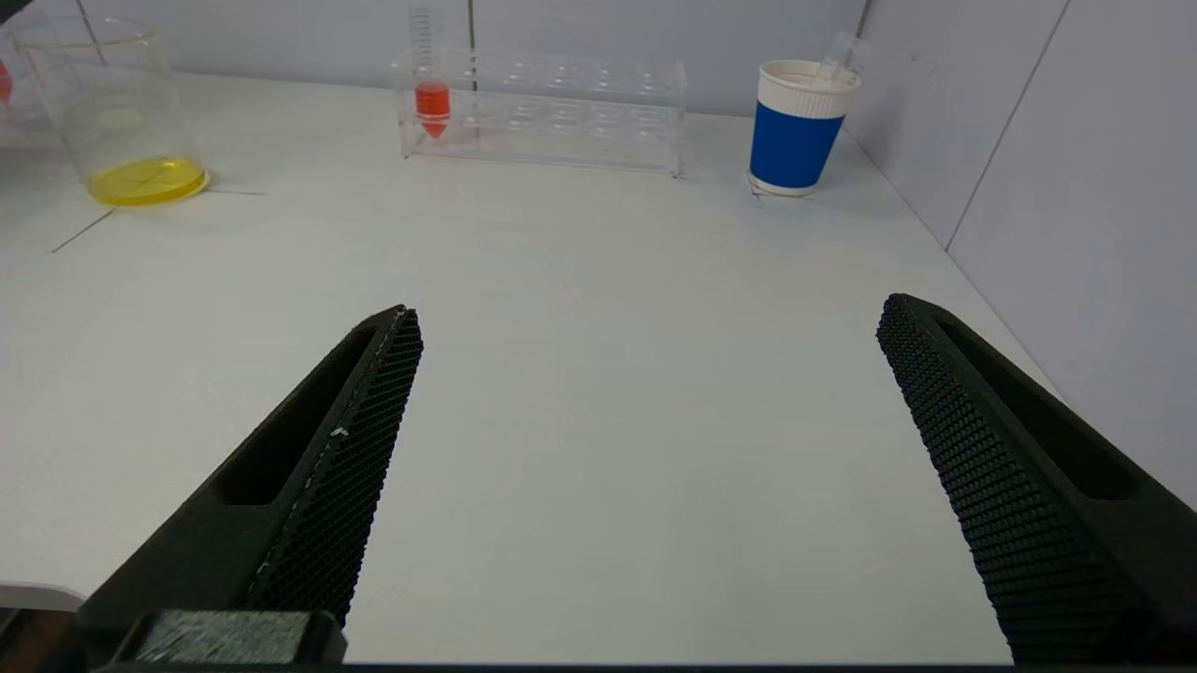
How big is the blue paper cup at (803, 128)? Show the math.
Actual size: about 11.0 cm
Edges: (796, 195), (811, 61)
Apparent size = sqrt((811 - 796)^2 + (195 - 61)^2) = 135 px
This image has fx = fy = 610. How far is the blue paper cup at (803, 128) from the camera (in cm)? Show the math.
Distance = focal length * actual size / apparent size = 610 * 11.0 / 135 = 49.7 cm
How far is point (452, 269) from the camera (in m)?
0.39
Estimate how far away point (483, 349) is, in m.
0.33
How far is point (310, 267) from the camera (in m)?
0.38
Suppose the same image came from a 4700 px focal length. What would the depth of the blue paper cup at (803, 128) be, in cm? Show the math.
Distance = focal length * actual size / apparent size = 4700 * 11.0 / 135 = 383.0 cm
